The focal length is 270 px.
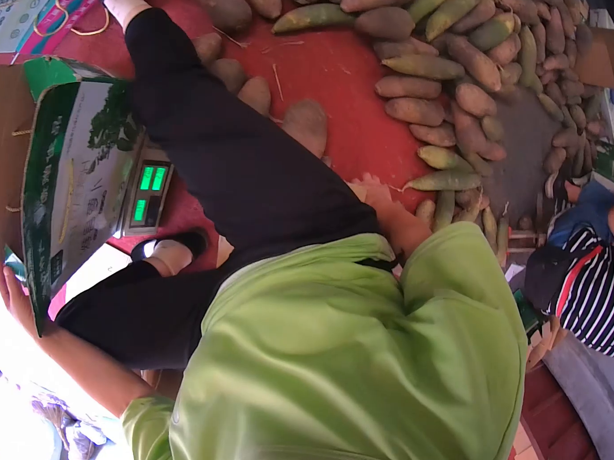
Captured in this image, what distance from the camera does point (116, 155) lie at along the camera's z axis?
0.367 metres

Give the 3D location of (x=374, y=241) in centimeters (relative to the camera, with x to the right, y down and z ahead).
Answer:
(8.8, 1.5, 35.1)

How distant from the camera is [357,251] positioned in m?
0.341

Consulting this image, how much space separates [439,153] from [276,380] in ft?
2.088

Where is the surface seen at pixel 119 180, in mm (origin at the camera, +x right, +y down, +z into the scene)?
(-362, -97, 435)

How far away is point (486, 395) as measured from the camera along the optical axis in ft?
0.400

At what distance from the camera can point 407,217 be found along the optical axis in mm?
426

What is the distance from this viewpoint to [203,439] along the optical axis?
174 mm

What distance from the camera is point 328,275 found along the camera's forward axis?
0.998 feet

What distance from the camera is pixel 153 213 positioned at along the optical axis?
1.949 ft

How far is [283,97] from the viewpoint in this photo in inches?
22.11

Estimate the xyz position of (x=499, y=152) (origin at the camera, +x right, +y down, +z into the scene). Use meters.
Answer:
(0.566, -0.223, 0.632)

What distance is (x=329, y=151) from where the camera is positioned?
2.082ft
